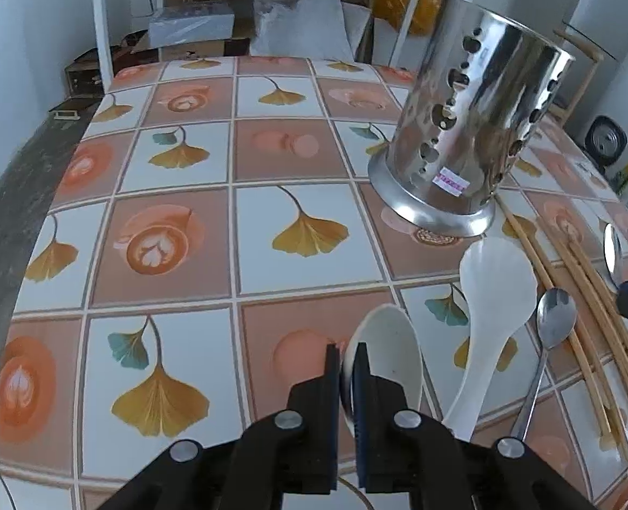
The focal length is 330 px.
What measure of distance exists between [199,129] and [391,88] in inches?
9.98

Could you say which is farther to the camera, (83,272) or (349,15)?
(349,15)

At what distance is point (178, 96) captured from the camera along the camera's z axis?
318 millimetres

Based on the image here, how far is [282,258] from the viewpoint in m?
0.21

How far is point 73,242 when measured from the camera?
0.636ft

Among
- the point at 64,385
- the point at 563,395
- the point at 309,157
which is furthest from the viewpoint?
the point at 309,157

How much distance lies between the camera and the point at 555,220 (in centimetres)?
28.4

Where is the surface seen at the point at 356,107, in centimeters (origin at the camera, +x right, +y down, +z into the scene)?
(4.5, -16.7, 34.5)

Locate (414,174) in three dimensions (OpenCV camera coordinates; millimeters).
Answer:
(72, -60, 231)

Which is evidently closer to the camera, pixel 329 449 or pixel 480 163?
pixel 329 449

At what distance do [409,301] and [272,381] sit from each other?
0.10 meters

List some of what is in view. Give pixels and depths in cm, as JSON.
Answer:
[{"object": "steel holder", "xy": [470, 129], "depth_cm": 18.4}, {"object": "white spoon", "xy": [386, 345], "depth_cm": 13.7}]

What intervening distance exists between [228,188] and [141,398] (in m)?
0.16

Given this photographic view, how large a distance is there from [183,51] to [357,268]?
1122 millimetres

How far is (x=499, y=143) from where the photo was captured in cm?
18.6

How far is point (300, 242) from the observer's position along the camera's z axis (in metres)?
0.22

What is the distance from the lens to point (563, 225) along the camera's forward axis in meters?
0.28

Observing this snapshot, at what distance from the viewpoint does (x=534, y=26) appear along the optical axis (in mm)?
1324
